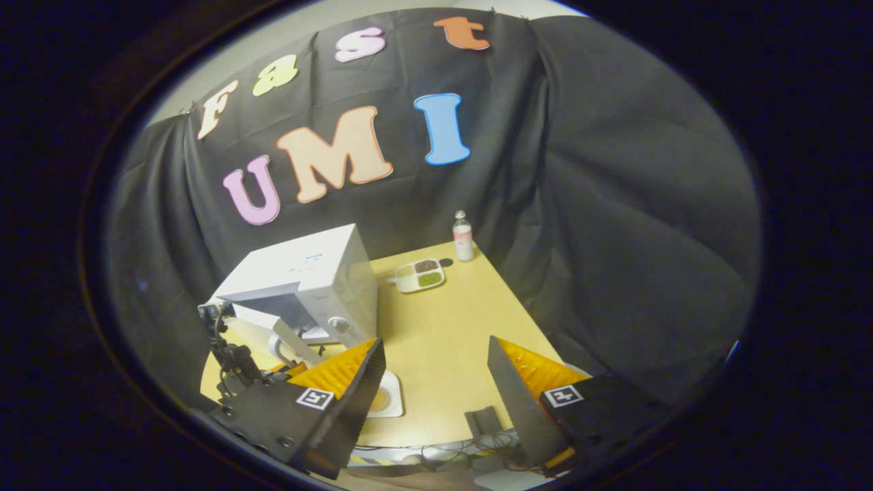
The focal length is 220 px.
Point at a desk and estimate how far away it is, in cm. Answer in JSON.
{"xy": [443, 341], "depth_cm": 48.1}
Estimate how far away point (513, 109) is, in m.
0.599
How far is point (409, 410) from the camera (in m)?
0.326
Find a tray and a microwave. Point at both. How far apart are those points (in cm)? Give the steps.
Tray: pixel (419, 273), depth ~ 72.3 cm
Microwave: pixel (307, 286), depth ~ 35.9 cm
Offset in the image plane ~ 19.0 cm
Depth offset = 72.3 - 35.9 = 36.4 cm
Straight-line distance = sqrt(offset in the image plane**2 + depth offset**2) = sqrt(19.0**2 + 36.4**2) = 41.1 cm
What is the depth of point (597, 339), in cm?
67.3
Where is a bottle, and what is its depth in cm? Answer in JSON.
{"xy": [464, 236], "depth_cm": 69.3}
